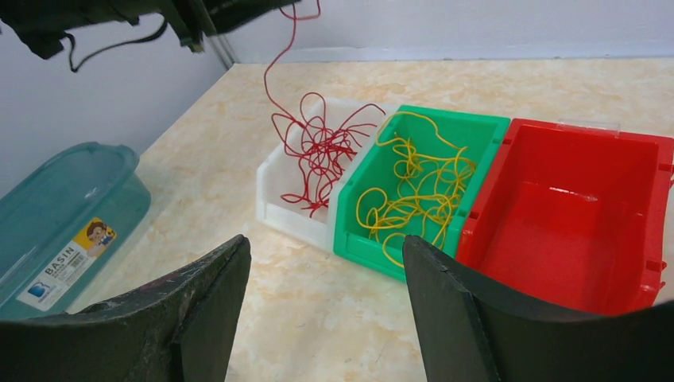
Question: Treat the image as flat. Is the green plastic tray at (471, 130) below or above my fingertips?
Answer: above

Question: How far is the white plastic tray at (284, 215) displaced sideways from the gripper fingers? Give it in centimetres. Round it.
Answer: left by 6 centimetres

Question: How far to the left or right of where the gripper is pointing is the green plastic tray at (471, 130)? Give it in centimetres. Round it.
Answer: right by 14 centimetres

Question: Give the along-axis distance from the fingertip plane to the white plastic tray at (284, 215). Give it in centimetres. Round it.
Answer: 16 centimetres

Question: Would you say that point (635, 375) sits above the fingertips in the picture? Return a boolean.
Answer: false

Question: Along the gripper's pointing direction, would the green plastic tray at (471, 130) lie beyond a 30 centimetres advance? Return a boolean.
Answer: false

